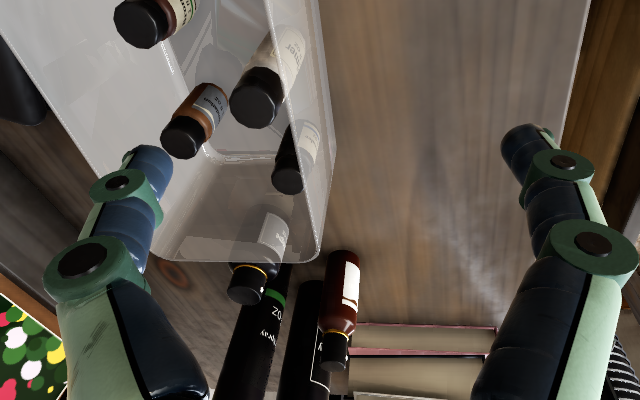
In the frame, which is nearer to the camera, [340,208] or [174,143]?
[174,143]

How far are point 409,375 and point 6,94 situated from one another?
1.439 feet

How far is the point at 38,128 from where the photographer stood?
312 millimetres

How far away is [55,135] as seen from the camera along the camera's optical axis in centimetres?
31.5

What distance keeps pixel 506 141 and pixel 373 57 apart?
17.0 cm

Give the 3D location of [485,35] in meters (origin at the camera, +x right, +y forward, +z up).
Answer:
(0.098, 0.219, 0.097)

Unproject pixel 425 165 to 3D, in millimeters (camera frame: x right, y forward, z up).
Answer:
(82, 287, 27)

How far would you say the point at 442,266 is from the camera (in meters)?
0.37

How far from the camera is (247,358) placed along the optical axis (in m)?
0.30

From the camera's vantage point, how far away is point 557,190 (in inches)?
2.60

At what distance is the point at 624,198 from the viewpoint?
385mm

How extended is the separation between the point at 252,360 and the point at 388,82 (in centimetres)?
23.8

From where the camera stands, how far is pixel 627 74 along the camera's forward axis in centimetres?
34.4

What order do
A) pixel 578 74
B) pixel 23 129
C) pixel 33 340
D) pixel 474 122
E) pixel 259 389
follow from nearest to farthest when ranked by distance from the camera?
1. pixel 474 122
2. pixel 259 389
3. pixel 23 129
4. pixel 33 340
5. pixel 578 74

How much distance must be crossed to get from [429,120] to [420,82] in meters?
0.03

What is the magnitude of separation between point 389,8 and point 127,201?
0.20 metres

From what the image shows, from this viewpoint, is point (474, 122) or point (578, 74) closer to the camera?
point (474, 122)

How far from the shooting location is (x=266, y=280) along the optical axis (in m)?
0.30

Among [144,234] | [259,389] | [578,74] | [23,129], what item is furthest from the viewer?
[578,74]

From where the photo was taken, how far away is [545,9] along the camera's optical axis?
206mm

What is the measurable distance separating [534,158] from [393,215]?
25.6 cm

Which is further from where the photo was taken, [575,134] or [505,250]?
[575,134]

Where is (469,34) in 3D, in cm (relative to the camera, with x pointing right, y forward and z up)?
(8.9, 22.0, 9.8)
